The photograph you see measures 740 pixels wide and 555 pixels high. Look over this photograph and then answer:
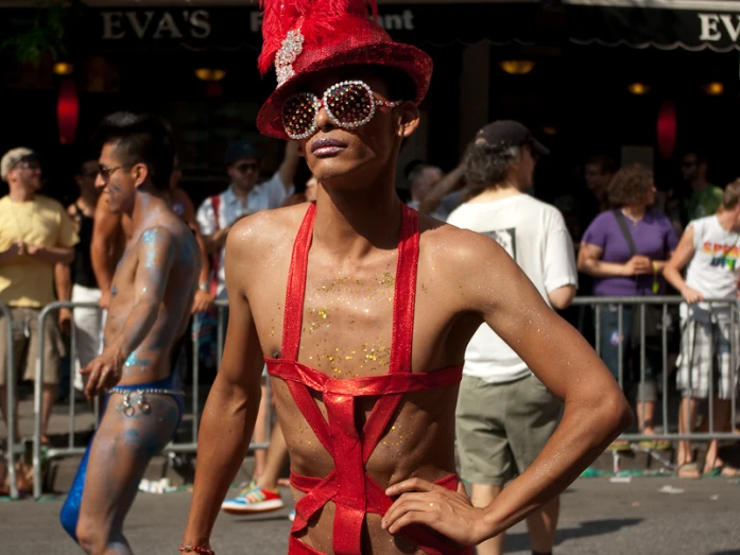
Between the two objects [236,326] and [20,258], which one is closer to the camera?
[236,326]

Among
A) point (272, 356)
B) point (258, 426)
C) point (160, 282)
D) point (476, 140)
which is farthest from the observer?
point (258, 426)

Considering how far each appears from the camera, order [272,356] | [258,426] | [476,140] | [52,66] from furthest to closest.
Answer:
[52,66] > [258,426] > [476,140] > [272,356]

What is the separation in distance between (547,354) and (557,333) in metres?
0.05

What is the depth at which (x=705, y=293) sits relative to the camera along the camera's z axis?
9.30m

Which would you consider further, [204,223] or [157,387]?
[204,223]

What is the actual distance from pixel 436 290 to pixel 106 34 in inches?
333

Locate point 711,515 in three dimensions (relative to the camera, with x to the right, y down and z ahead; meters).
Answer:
(1.93, 1.34, 7.88)

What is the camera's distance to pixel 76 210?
399 inches

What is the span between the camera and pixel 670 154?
13.5m

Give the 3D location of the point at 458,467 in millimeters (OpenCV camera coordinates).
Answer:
(557, 1201, 8826)

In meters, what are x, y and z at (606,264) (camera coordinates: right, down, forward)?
(1.61, -0.09, 9.54)

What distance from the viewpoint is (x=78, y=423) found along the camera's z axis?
9168mm

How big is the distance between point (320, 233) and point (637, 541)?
459 centimetres

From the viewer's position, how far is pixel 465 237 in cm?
310

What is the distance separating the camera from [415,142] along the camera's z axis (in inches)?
541

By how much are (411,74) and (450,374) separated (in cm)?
67

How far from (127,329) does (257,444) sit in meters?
3.96

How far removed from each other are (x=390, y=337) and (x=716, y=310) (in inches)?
260

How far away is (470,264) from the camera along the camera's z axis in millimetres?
3036

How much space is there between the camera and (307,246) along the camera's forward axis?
10.5 ft

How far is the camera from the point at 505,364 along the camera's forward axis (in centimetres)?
594

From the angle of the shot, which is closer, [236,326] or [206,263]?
[236,326]
